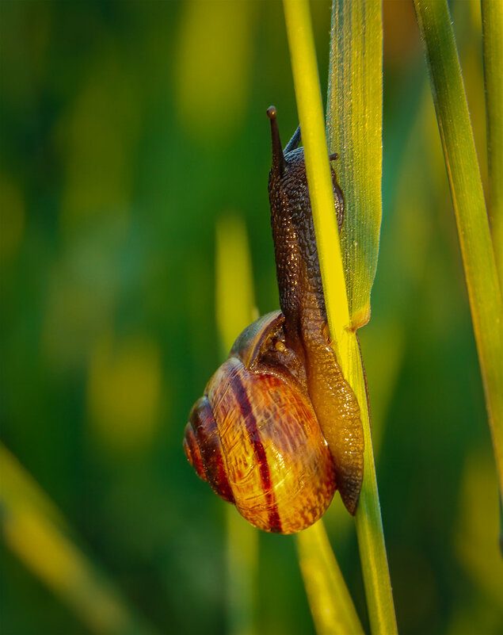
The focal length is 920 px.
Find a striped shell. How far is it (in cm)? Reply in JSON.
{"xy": [261, 436], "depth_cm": 8.0}
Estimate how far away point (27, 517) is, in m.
0.105
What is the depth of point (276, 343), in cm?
8.9
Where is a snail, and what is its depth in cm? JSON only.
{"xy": [282, 382], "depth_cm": 8.5}
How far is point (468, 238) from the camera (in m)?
0.060
